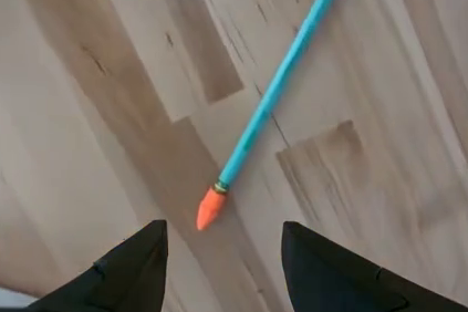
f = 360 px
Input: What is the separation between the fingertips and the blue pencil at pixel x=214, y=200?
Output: 0.090 m.
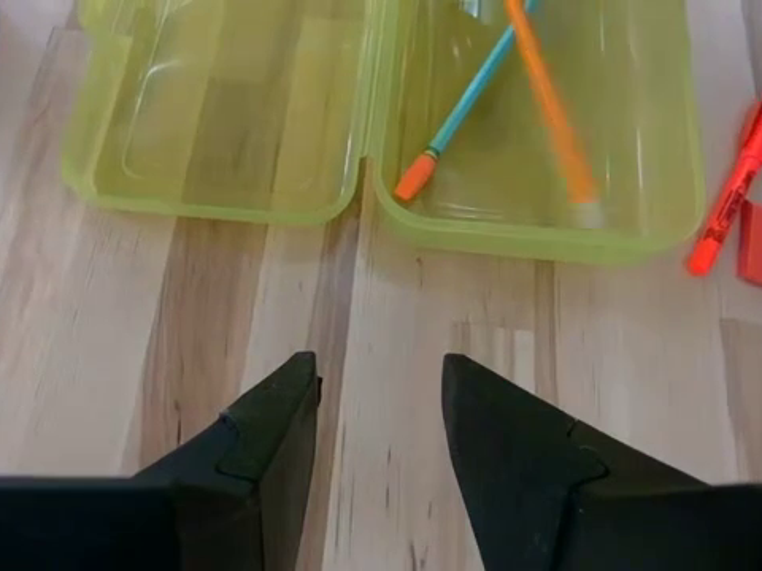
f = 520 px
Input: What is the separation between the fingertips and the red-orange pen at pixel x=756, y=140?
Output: 0.289 m.
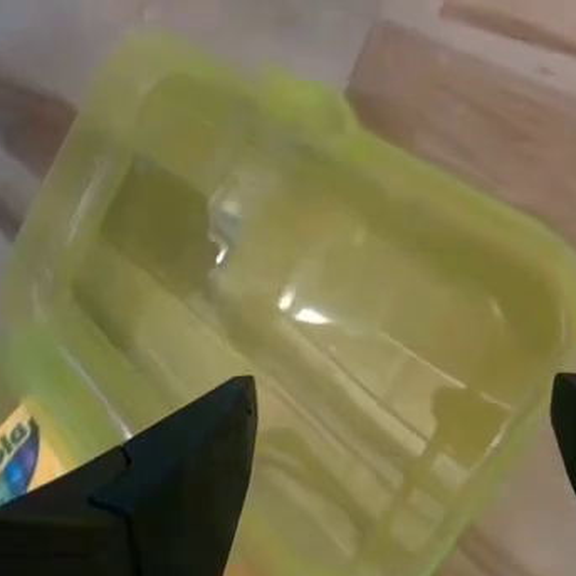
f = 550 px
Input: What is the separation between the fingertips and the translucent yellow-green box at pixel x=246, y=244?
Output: 0.115 m.
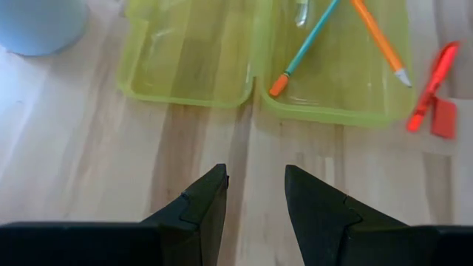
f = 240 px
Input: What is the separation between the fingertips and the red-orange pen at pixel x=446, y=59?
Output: 0.303 m.
